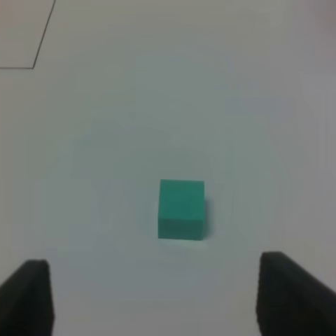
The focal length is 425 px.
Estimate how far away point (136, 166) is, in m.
0.442
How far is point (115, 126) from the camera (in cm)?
47.6
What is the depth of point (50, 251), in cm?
38.7
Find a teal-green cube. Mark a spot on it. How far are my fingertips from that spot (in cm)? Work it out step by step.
Where the fingertips would meet: at (145, 274), depth ≈ 12.0 cm
Teal-green cube: at (181, 210), depth ≈ 36.8 cm
Forward = object depth − fingertip depth = 36.8 − 12.0 = 24.8 cm
Right of the fingertips ≈ 3.6 cm
Down from the fingertips ≈ 0.7 cm
Distance = √(forward² + right² + down²) = √(24.8² + 3.6² + 0.7²) = 25.1 cm
